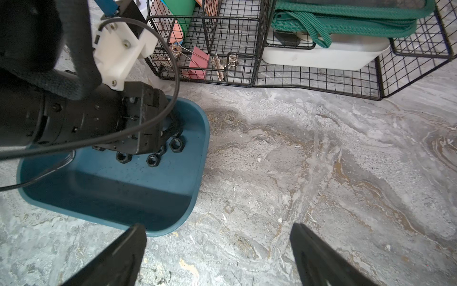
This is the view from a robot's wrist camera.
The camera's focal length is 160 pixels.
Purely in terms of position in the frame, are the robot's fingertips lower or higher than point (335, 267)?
Higher
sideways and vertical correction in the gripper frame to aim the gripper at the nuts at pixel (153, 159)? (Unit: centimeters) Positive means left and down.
(11.3, 5.8)
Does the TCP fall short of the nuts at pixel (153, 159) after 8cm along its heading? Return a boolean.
True
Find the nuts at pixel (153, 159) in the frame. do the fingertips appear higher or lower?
Lower
